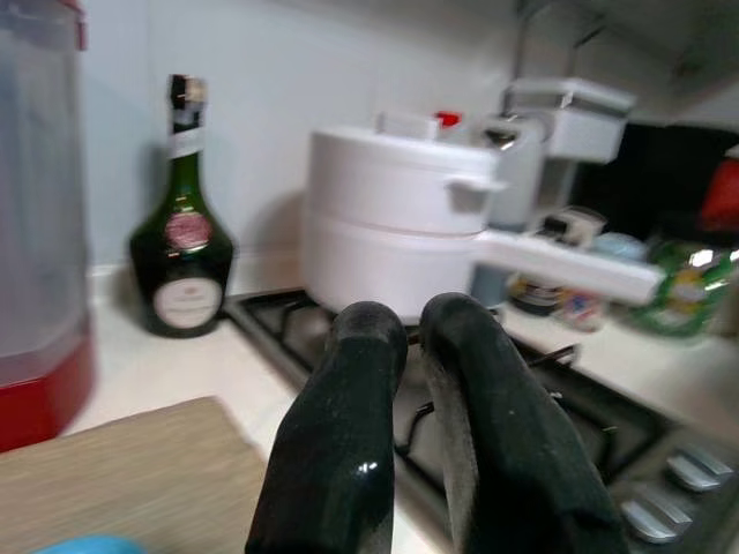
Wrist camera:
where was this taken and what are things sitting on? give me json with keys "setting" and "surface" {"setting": "kitchen", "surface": "light countertop with a gas stove"}
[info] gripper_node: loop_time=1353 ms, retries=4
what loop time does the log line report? 1353 ms
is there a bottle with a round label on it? yes, there is
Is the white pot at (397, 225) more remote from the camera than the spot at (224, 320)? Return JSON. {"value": false}
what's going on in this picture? a dark two-fingered gripper is reaching over a kitchen counter toward a stove with a white pot on it, with a dark green bottle and other containers around.
